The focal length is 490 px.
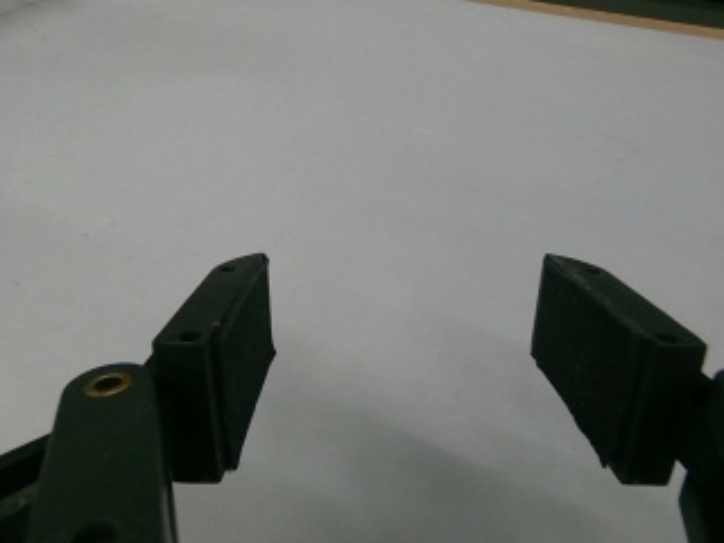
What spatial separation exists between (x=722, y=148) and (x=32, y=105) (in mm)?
372

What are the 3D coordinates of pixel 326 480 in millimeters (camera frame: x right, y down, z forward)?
(-9, 57, 133)

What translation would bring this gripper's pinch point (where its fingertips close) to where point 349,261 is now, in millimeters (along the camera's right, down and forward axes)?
(-13, -10, 79)

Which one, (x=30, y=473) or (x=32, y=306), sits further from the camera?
(x=32, y=306)

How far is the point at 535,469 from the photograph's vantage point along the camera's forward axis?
0.450ft

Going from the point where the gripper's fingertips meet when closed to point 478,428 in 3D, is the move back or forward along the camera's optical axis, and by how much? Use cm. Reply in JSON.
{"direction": "forward", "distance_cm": 3.3}

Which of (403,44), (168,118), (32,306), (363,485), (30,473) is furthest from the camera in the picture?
(403,44)

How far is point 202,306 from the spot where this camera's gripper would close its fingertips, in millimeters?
48

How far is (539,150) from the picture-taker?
0.25 meters

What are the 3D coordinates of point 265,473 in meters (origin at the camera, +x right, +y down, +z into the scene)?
(-0.026, 0.055, 0.134)

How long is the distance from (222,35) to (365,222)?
21.7cm

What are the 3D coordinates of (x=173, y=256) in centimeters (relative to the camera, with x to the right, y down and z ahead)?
(-7.3, -0.6, 19.0)

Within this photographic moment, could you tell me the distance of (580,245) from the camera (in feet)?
0.66

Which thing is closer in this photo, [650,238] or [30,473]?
[30,473]

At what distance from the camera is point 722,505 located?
6.0 centimetres

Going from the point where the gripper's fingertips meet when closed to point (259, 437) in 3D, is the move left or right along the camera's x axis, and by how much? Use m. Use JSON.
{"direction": "left", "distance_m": 0.038}

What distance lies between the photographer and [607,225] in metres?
0.21

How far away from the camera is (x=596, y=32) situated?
0.36 m

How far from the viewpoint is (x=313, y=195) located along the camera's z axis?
21.9 cm

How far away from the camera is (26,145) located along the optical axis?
24.0 cm

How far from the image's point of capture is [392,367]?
0.16 metres

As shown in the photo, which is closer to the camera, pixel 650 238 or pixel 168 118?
pixel 650 238

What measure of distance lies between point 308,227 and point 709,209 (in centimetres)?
18.1

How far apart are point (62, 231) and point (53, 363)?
6.6cm

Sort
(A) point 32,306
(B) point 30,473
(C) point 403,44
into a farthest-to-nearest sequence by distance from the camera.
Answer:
(C) point 403,44
(A) point 32,306
(B) point 30,473

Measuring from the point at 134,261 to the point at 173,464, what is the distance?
0.438ft
